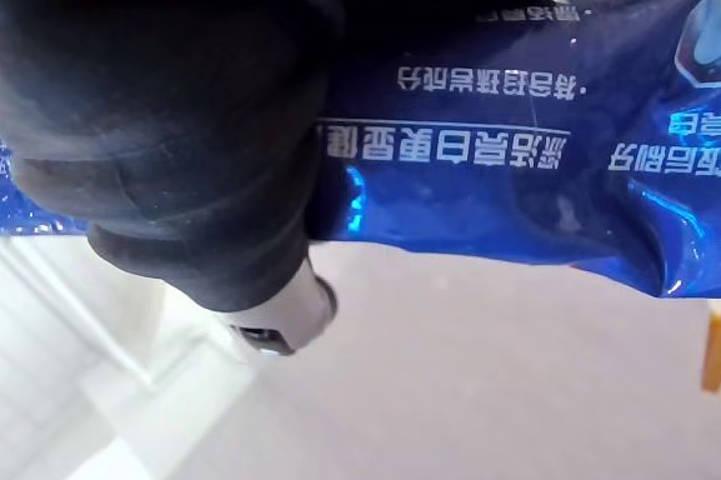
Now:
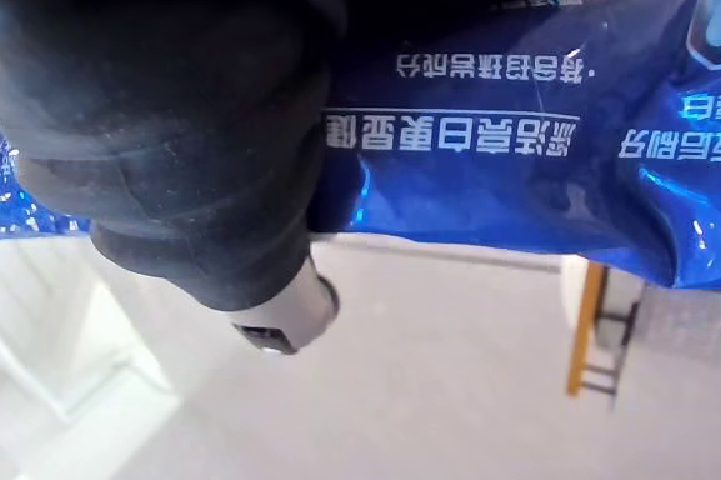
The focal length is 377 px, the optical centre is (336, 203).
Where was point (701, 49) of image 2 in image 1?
moved
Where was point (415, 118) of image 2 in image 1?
moved
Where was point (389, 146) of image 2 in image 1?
moved
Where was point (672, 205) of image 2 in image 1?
moved
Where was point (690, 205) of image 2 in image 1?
moved
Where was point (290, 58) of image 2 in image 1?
on the gripper
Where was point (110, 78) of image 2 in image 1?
on the gripper
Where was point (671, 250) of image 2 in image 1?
on the gripper
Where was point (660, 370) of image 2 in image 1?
out of view
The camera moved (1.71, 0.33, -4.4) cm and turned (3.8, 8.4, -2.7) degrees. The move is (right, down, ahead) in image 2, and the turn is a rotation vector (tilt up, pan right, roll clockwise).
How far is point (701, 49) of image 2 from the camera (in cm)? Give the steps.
In image 1: it moved, so can't triangulate
Depth by eye ≈ 7.1 cm
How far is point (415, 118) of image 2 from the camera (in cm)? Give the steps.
In image 1: it moved, so can't triangulate
Depth by eye ≈ 8.9 cm
